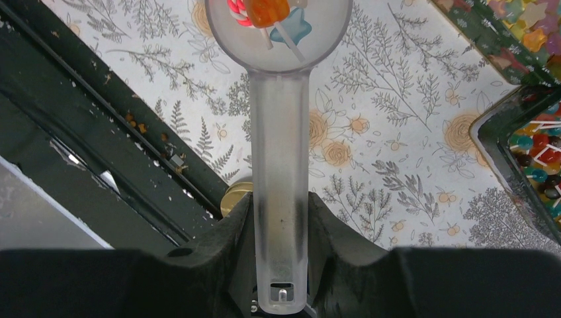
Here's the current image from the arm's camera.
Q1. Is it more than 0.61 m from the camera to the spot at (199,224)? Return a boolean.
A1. False

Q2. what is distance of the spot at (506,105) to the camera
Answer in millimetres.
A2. 290

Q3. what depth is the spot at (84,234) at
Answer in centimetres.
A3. 33.9

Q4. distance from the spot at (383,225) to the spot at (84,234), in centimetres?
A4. 35.8

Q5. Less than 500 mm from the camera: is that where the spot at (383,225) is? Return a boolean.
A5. True

